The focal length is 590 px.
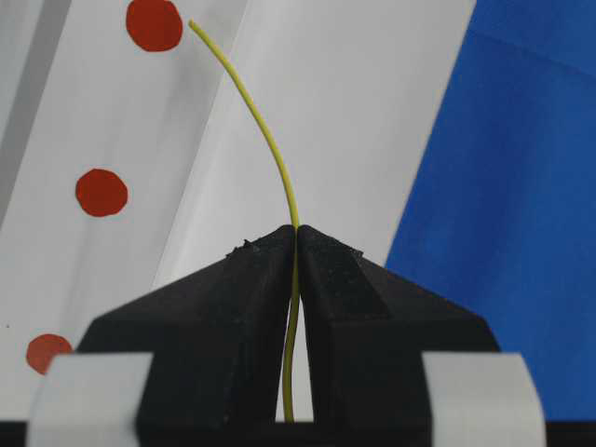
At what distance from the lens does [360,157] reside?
0.760ft

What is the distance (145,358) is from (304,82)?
17.2 centimetres

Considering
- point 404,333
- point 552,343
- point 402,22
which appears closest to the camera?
point 404,333

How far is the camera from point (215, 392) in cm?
6.4

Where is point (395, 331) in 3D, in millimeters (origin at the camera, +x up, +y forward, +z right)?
(-14, 75, 14)

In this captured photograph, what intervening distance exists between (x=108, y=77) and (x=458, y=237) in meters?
0.151

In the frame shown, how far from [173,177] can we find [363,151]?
2.97 inches

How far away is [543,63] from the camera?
0.790 feet

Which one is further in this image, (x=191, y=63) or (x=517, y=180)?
(x=517, y=180)

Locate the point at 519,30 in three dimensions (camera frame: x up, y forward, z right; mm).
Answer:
(76, 238, 93)

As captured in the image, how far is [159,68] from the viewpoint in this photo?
0.645ft

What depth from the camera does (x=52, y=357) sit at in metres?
0.206

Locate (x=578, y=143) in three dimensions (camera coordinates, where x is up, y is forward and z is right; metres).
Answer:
(0.032, 0.248, 0.122)

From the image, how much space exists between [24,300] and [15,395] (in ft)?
0.114

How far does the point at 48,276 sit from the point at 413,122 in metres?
0.146

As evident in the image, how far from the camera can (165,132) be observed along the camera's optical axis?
7.88 inches

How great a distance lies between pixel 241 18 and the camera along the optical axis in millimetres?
199

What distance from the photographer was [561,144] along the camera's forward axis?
0.247 meters

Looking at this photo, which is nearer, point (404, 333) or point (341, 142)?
point (404, 333)

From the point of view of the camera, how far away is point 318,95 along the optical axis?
22.7 centimetres

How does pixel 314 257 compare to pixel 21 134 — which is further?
pixel 21 134

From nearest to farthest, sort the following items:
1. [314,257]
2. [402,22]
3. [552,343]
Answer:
[314,257] → [402,22] → [552,343]

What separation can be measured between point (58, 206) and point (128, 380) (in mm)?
147
